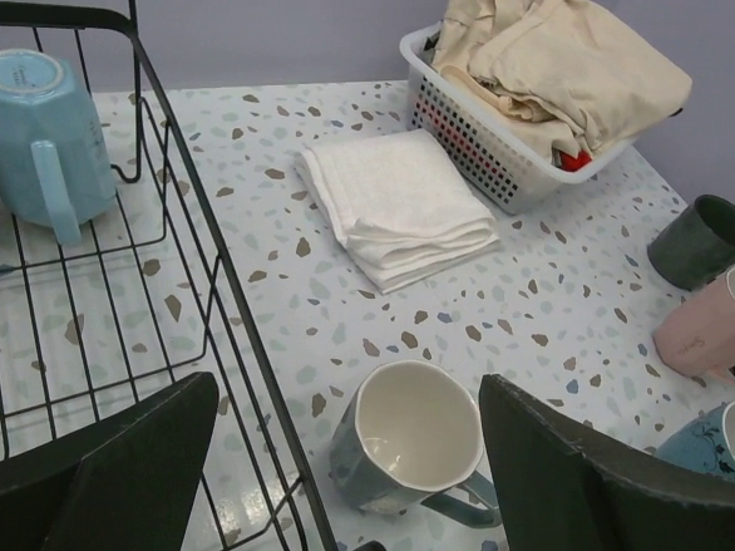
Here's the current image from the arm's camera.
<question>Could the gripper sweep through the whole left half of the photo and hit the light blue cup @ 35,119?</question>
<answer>yes</answer>
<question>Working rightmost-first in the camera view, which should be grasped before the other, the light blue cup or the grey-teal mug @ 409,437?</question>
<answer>the grey-teal mug</answer>
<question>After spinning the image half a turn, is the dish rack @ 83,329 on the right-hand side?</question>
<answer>yes</answer>
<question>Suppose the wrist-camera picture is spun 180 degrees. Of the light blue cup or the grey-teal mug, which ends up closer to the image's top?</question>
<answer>the grey-teal mug</answer>
